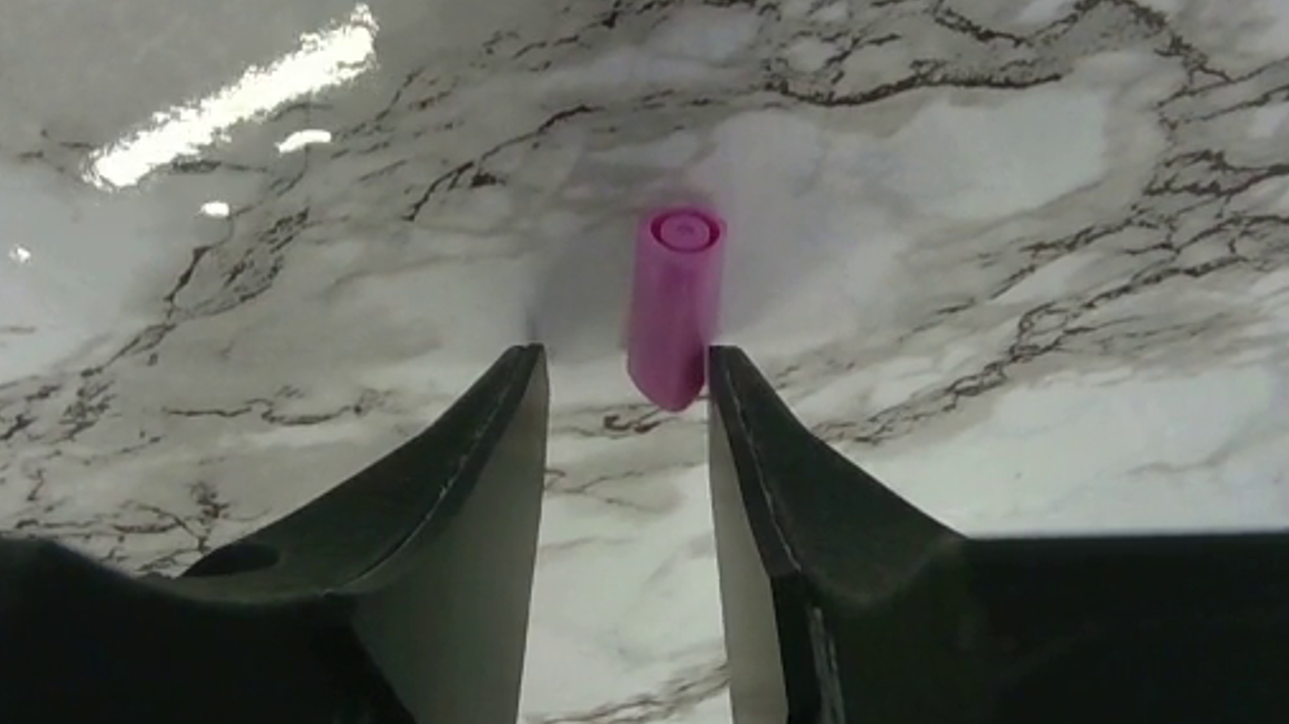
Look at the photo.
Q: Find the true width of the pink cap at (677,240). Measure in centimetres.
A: 1.2
